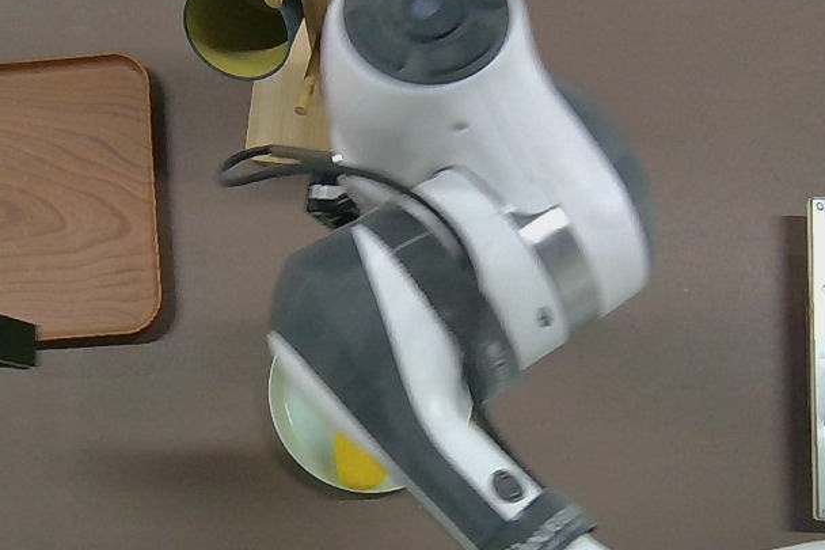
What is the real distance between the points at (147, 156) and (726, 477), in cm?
60.8
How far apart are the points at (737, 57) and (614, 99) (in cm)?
12.5
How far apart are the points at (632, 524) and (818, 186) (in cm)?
36.0
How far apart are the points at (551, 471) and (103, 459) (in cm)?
40.7
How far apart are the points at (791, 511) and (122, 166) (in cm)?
68.9
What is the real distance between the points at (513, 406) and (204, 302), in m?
0.300
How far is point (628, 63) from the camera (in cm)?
88.2
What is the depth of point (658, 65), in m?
0.882
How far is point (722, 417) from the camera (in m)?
0.849
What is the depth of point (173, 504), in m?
0.844
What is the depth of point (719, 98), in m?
0.880
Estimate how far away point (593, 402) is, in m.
0.851
